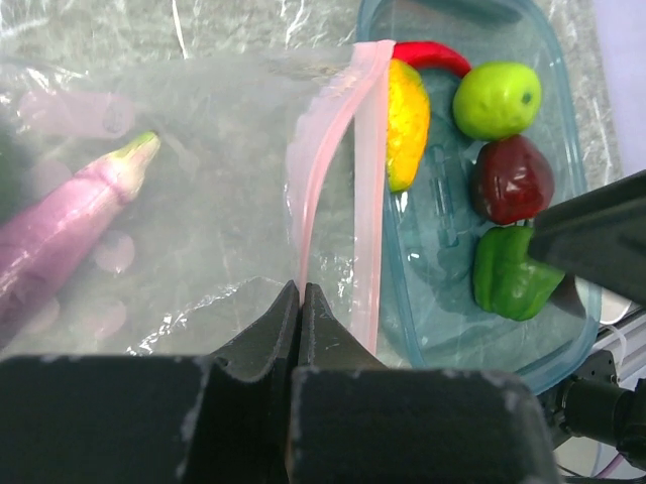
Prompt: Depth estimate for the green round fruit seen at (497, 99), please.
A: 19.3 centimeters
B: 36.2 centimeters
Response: B: 36.2 centimeters

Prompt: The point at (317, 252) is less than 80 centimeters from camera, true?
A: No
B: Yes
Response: B: Yes

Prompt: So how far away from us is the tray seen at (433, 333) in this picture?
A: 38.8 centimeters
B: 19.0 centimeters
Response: A: 38.8 centimeters

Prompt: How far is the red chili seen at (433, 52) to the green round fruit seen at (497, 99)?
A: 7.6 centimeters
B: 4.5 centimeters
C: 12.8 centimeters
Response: A: 7.6 centimeters

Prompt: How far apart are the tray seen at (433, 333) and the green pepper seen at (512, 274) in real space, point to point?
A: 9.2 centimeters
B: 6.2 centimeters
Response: A: 9.2 centimeters

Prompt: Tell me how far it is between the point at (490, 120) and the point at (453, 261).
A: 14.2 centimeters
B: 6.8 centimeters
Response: A: 14.2 centimeters

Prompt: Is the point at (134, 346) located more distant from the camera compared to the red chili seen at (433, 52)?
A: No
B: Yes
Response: A: No

